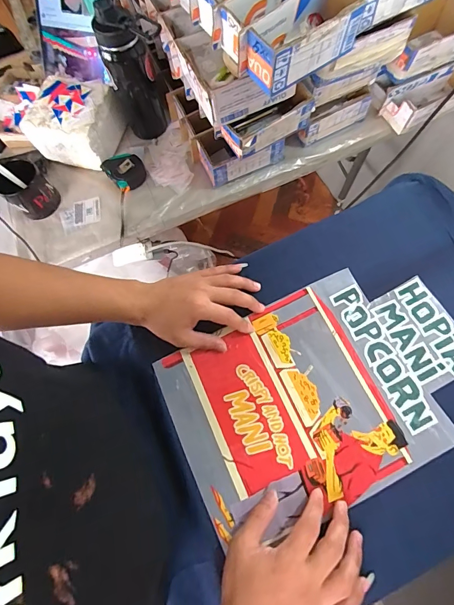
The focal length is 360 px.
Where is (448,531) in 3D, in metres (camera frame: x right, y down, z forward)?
(0.249, 0.247, 0.459)

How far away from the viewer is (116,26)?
0.50m

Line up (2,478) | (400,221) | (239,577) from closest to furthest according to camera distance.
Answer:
(2,478) < (239,577) < (400,221)

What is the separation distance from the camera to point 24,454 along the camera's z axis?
257mm

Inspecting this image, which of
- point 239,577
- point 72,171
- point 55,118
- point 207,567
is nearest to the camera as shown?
point 239,577

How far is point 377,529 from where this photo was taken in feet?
1.51

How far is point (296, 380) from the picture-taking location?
495 mm

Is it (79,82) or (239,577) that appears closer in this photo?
(239,577)

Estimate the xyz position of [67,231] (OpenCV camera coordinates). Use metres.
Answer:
(-0.327, -0.155, 0.714)

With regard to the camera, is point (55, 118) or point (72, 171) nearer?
point (55, 118)

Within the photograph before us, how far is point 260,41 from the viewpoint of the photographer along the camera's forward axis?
0.40 m

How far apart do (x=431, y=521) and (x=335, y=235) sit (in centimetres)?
36.1

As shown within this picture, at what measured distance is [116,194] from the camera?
0.71 m

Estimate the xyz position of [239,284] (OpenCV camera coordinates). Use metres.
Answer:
(0.016, -0.033, 0.505)

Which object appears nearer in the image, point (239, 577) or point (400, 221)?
point (239, 577)

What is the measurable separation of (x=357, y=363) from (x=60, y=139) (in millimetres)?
666

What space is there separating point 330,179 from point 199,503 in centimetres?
142.3

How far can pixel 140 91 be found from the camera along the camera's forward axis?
61.3 cm

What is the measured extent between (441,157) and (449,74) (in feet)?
0.76

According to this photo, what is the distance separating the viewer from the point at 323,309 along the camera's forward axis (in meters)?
0.51

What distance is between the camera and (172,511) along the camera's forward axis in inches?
18.35

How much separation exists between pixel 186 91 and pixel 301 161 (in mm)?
277

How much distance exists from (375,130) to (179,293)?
586 mm
